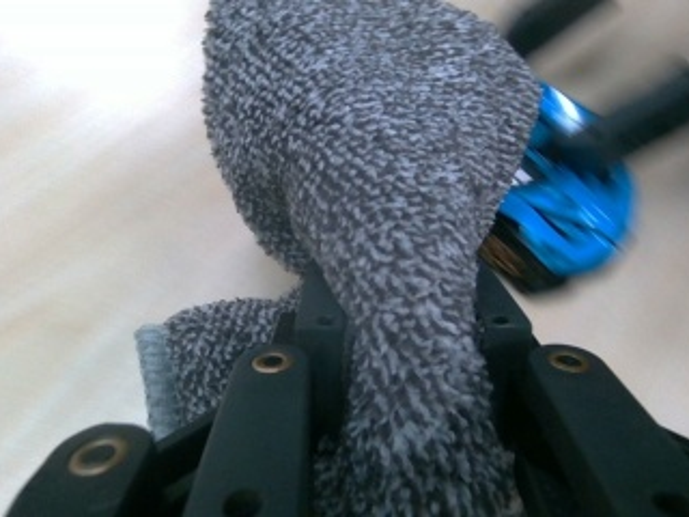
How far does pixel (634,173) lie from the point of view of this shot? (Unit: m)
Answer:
~0.189 m
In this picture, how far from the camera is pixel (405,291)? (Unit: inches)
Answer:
~2.7 in
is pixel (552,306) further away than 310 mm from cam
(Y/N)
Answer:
N
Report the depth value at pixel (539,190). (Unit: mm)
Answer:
~153 mm
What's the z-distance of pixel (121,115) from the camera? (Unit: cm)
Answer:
~18.6 cm
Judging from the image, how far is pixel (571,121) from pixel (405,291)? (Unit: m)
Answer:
~0.122 m
